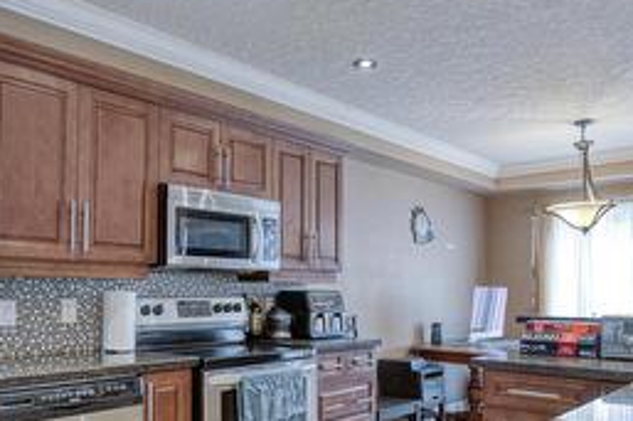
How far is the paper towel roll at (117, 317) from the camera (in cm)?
297.3
